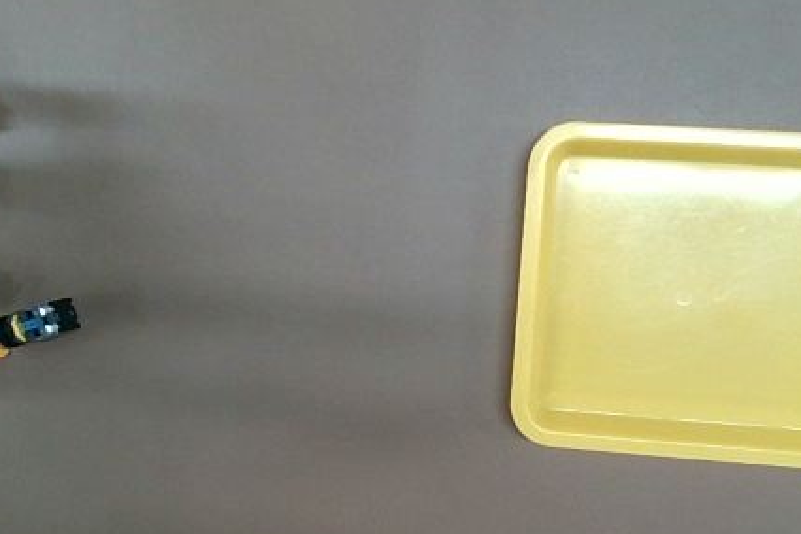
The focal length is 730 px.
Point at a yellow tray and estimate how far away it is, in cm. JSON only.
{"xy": [734, 291], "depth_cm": 60.3}
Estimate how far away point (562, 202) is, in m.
0.605
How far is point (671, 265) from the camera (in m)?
0.605
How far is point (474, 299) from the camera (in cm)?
62.7
